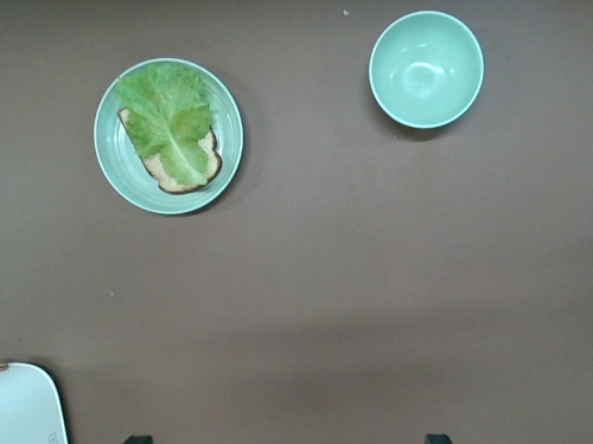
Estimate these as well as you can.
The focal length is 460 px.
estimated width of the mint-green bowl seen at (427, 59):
13.5 centimeters.
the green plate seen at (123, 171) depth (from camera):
61.8 centimeters.
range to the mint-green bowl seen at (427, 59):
57.5 centimeters.
